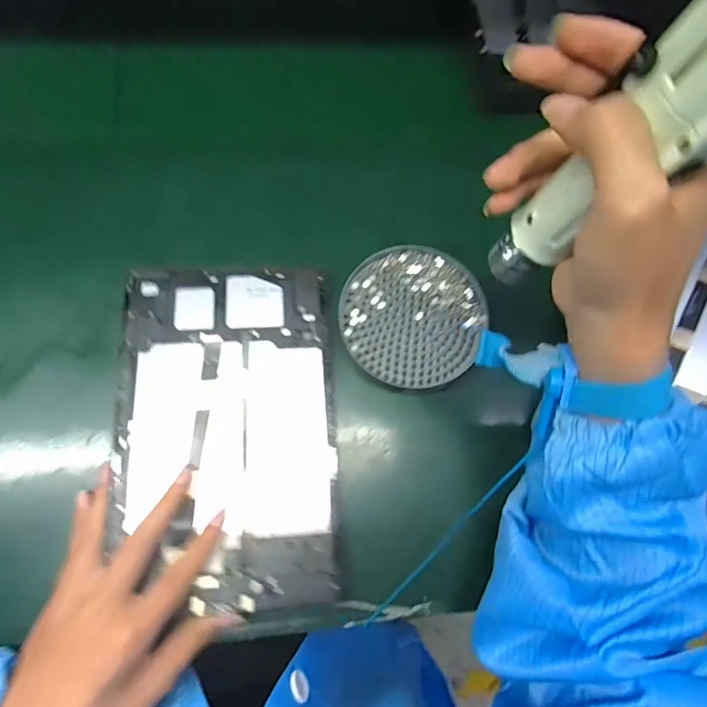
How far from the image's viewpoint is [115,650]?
272 millimetres

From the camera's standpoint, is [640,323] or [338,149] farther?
[338,149]

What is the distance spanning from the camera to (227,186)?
0.466 m

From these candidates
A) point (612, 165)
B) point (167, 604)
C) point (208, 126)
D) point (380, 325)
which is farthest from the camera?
point (208, 126)

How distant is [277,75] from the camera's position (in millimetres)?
470

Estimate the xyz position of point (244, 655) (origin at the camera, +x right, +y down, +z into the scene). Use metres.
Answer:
(-0.088, 0.243, 0.395)

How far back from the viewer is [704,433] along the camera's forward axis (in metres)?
0.238

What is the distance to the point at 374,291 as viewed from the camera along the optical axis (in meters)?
0.395

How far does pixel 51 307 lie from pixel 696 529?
0.439 meters

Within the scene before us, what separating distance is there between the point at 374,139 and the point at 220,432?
35.2cm

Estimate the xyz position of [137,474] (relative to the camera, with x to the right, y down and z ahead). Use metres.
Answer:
(-0.149, 0.083, 0.339)

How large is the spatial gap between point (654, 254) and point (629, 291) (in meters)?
0.017

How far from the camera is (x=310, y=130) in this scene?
0.497m

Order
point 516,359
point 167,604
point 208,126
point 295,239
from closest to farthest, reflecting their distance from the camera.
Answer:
point 516,359 < point 167,604 < point 208,126 < point 295,239

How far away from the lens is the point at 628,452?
0.226 meters

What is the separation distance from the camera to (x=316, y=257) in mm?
515

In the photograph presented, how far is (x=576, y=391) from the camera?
244 mm

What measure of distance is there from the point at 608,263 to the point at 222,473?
0.895 feet

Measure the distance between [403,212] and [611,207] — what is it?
378 mm

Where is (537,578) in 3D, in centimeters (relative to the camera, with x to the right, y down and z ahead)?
(10.1, 12.3, 27.0)

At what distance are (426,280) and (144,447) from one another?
0.246 meters

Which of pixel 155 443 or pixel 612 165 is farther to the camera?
pixel 155 443

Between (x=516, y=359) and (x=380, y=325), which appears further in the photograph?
(x=380, y=325)
